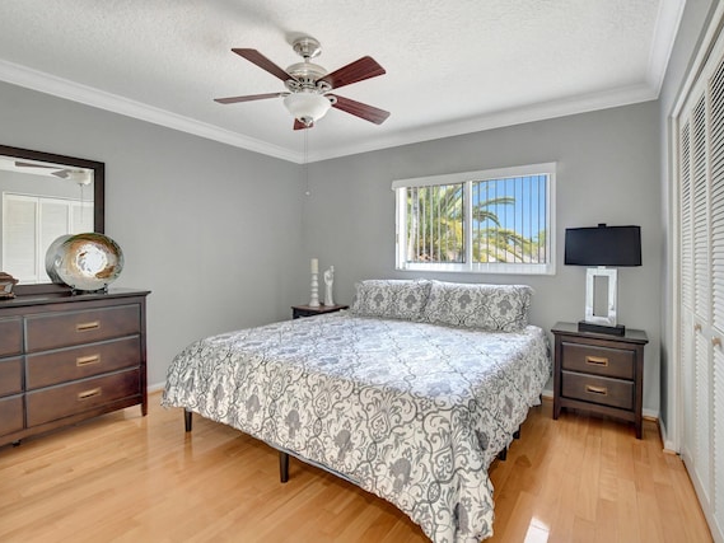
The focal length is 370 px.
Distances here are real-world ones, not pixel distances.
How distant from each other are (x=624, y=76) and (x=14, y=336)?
4402mm

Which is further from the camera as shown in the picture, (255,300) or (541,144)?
(255,300)

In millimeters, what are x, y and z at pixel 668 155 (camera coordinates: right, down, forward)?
(1948, -734, 2276)

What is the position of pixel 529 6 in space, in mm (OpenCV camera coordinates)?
(878, -1379, 1904)

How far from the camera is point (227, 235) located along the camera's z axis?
4.06m

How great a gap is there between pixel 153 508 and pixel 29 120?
2.79 m

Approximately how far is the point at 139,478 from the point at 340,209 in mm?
3256

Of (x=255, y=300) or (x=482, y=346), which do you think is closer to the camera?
(x=482, y=346)

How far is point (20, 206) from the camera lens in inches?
109

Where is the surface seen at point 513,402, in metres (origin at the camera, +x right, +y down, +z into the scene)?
(0.85, 0.73, 2.05)

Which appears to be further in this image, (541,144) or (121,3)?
(541,144)

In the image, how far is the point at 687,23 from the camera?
1.72 metres

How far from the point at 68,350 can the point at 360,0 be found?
284cm

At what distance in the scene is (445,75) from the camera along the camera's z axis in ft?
8.71

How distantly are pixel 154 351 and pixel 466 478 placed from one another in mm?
3088

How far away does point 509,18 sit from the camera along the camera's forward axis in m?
2.00

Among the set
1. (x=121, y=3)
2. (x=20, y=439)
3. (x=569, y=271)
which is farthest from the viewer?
(x=569, y=271)

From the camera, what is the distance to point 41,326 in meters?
2.49

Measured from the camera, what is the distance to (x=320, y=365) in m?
2.05

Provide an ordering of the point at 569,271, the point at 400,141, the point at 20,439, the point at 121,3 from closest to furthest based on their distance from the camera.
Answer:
the point at 121,3
the point at 20,439
the point at 569,271
the point at 400,141

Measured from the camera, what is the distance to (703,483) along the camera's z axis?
5.66 feet

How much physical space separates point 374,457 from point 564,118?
121 inches

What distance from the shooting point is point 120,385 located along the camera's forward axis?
2.88 metres
